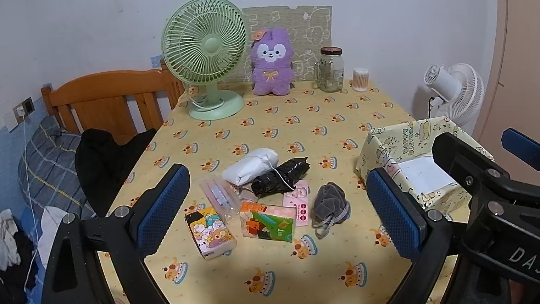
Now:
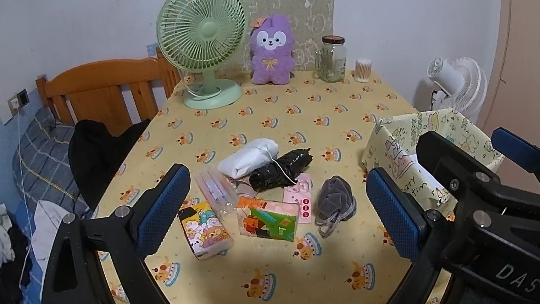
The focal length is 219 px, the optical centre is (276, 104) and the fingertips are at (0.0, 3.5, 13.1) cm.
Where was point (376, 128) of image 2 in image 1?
[368, 138]
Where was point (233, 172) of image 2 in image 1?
[236, 179]
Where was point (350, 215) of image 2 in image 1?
[344, 218]
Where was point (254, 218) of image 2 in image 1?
[255, 221]
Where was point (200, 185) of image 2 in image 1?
[205, 192]
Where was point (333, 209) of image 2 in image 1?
[327, 213]
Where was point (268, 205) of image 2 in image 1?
[268, 209]
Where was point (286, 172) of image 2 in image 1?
[285, 179]
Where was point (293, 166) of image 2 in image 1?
[292, 174]
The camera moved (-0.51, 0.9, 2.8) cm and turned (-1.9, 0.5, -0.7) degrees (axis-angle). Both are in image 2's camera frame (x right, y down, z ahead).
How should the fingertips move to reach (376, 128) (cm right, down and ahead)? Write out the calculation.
In image 1: (368, 138)
Lens distortion: too large to triangulate
Estimated depth ≈ 29.9 cm
Right of the camera ≈ 14.7 cm
Down from the camera ≈ 3.5 cm
From the fingertips = (right, down, depth) - fingertips = (14.7, 3.5, 29.9) - (0.0, 3.5, 13.1) = (14.7, 0.0, 16.8) cm
Would closing now pinch that exact spot? no
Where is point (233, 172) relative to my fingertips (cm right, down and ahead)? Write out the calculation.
In image 1: (236, 179)
Lens distortion: small
Corrected for the turn = (236, 179) rotated by (1.9, -0.5, 0.7) degrees = (234, 171)
Parallax in x = 234 - 233 = 1 px, too small to triangulate
Estimated depth ≈ 30.0 cm
Right of the camera ≈ -6.3 cm
Down from the camera ≈ 9.8 cm
From the fingertips = (right, down, depth) - fingertips = (-6.3, 9.8, 30.0) - (0.0, 3.5, 13.1) = (-6.3, 6.3, 16.9) cm
Would closing now pinch that exact spot? no
